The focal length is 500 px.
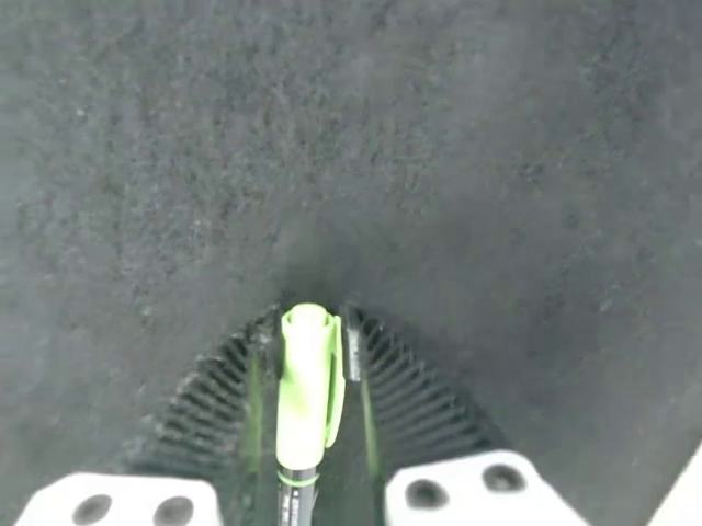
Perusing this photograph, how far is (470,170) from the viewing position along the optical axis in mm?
121

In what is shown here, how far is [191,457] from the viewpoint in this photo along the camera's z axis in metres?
0.08

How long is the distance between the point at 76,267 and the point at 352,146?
7.0 cm

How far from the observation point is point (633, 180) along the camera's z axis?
0.417ft

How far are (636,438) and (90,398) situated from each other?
162 millimetres

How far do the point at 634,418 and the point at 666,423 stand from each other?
1.2cm

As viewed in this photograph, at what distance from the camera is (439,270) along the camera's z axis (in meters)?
0.13

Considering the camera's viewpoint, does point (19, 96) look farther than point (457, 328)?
No

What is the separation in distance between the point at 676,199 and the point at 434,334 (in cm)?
7.2

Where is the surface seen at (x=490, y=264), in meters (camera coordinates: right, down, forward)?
(0.038, 0.001, 0.130)

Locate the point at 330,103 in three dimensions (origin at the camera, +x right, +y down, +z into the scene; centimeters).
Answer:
(-0.3, -3.5, 11.1)

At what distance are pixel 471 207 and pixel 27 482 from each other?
0.14 metres

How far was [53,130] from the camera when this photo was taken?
0.11 m

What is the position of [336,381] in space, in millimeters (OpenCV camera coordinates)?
(-2, 31, 127)

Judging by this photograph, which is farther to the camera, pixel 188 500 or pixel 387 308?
pixel 387 308

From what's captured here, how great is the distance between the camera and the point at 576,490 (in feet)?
0.53

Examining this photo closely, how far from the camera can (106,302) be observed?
120 millimetres

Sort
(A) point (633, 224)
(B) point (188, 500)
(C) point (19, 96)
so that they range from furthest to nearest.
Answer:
(A) point (633, 224), (C) point (19, 96), (B) point (188, 500)

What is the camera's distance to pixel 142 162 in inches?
4.34

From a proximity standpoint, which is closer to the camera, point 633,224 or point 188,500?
point 188,500

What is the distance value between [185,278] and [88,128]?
0.04 m

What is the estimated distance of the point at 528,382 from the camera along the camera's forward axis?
0.14 m

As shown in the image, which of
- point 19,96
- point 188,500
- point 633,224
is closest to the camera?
point 188,500
